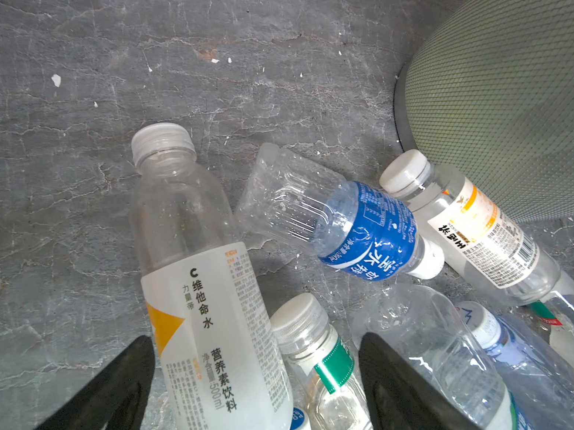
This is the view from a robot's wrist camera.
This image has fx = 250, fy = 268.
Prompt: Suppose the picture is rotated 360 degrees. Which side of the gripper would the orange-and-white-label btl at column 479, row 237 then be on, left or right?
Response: Right

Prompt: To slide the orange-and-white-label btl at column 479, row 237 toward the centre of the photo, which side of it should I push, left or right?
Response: Right

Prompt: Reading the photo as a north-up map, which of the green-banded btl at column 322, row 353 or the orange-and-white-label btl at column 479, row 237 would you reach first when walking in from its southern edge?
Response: The green-banded btl

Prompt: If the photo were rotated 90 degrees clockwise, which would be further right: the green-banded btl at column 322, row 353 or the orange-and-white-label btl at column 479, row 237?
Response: The orange-and-white-label btl

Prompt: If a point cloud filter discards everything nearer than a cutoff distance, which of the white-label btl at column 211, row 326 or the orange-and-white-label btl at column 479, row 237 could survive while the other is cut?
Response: The orange-and-white-label btl

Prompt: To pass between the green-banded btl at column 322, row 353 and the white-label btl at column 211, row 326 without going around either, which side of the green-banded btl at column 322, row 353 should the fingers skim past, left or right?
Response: Left

